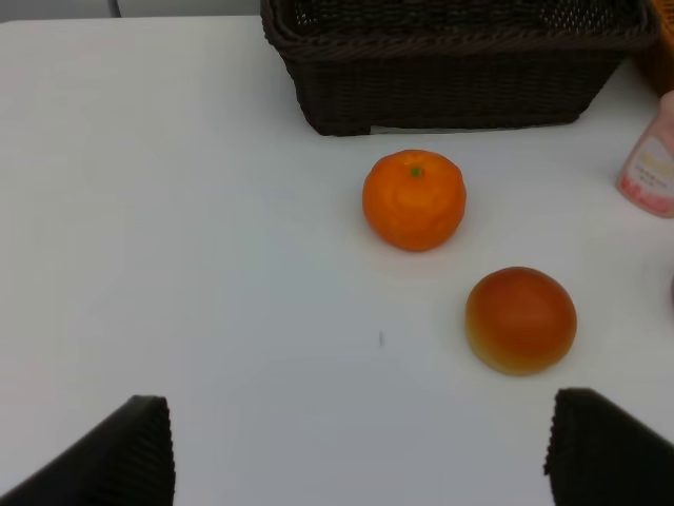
Tell me the coordinates of the pink bottle in the camera's frame of reference, where the axes are x right, y down, z forward, in centimeters. (20.8, -5.3, 44.0)
